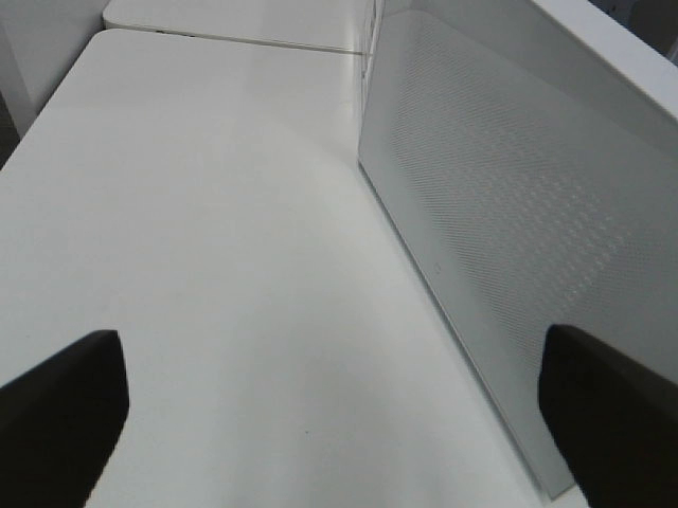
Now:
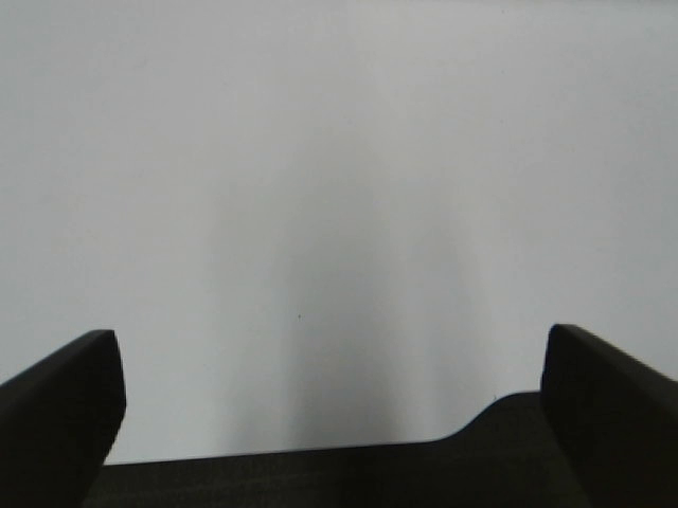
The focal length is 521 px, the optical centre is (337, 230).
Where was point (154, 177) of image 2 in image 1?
[200, 290]
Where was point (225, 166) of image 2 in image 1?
[262, 287]
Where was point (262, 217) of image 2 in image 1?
[288, 332]
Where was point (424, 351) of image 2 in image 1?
[427, 473]
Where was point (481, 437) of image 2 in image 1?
out of view
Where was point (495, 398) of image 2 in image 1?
out of view
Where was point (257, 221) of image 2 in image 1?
[284, 335]
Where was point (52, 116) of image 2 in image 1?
[126, 235]
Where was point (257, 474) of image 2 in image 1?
out of view
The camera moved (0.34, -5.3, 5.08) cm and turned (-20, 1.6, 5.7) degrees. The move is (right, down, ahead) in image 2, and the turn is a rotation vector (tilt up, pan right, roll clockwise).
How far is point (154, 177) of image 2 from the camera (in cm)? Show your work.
Same point in image 1: (200, 290)
Lens distortion: small
Without the rotation = (200, 290) rotated by (20, -1.6, -5.7) degrees = (179, 120)
Shift in y = 120 - 177 = -57 px
Pixels from centre = 120 - 230 = -110 px
Depth = (focal length * move down - pixels from centre * move ahead) / shift = (521 * (-5.3) - (-110) * 5.08) / (-57) = (-2761.3 - (-558.8)) / (-57) = -2202.5 / (-57) = 38.6 cm
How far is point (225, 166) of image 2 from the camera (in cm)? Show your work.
Same point in image 1: (262, 287)
Lens distortion: small
Without the rotation = (262, 287) rotated by (20, -1.6, -5.7) degrees = (242, 111)
Shift in y = 111 - 166 = -55 px
Pixels from centre = 111 - 230 = -119 px
Depth = (focal length * move down - pixels from centre * move ahead) / shift = (521 * (-5.3) - (-119) * 5.08) / (-55) = (-2761.3 - (-604.52)) / (-55) = -2156.78 / (-55) = 39.2 cm
